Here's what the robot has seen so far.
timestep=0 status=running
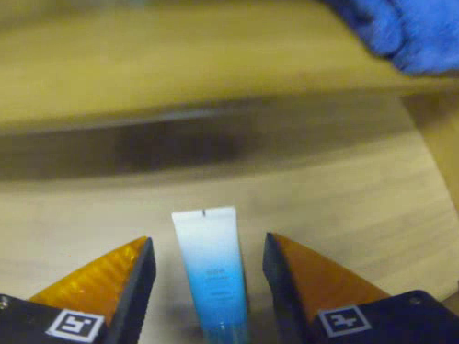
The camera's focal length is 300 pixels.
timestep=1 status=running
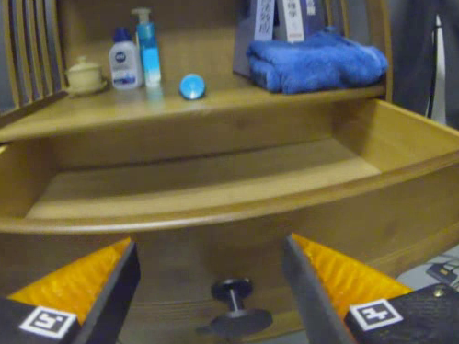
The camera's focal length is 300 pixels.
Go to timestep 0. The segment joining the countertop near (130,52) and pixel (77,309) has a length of 152 millimeters.
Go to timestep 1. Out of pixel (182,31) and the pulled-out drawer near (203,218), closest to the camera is the pulled-out drawer near (203,218).
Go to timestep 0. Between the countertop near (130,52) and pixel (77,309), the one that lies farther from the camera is the countertop near (130,52).
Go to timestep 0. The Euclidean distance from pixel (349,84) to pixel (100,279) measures 172 millimeters.
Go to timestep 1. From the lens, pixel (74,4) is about 514 millimeters away.
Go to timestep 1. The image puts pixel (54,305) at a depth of 85 millimeters.
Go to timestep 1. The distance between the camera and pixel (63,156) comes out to 443 millimeters.
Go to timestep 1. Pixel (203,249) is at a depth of 156 millimeters.
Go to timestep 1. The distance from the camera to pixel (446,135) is 254 millimeters.
